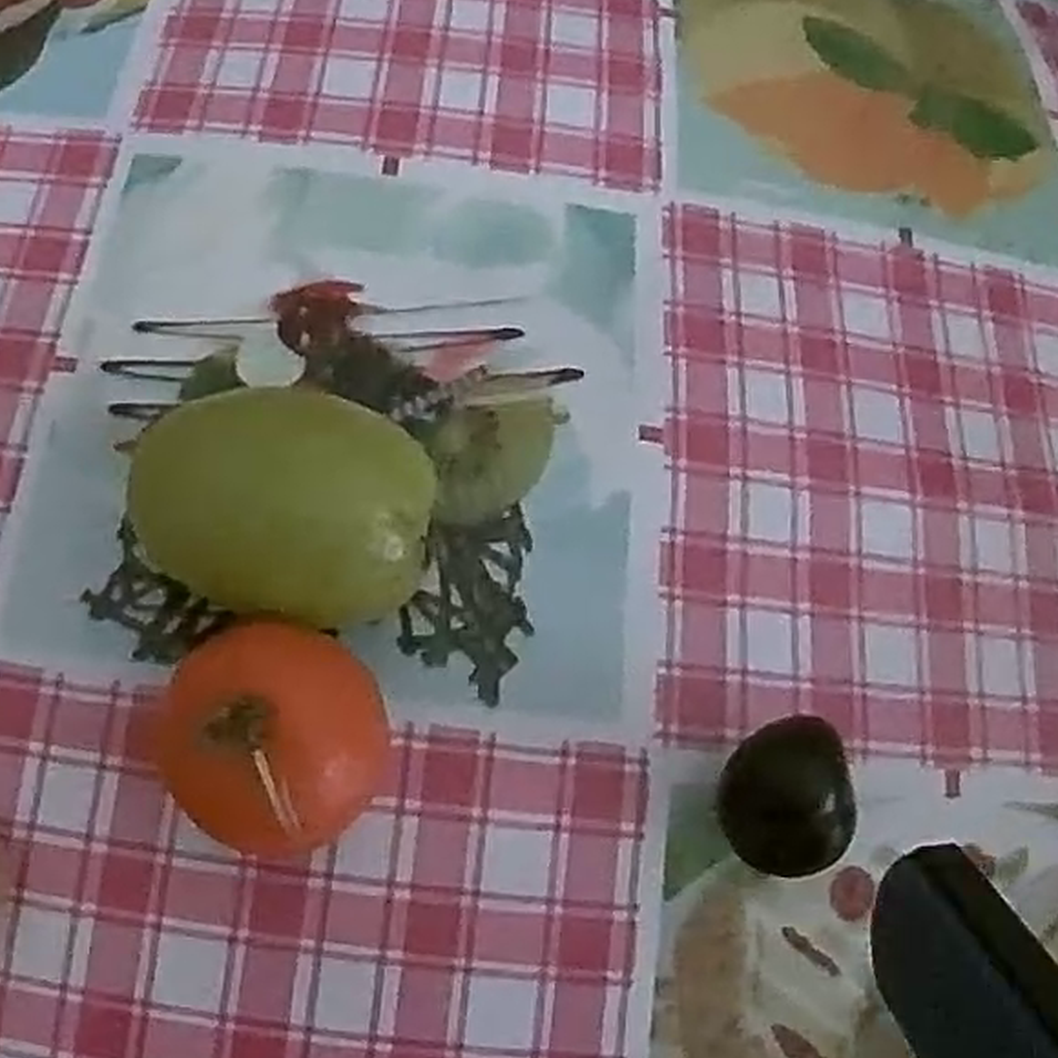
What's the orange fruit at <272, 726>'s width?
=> 3.5 cm
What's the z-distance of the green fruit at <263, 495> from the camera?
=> 17.4 cm
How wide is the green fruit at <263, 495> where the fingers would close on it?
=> 4.9 cm
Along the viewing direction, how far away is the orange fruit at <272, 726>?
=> 16.1 cm
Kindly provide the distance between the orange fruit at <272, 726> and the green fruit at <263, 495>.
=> 3.7 cm
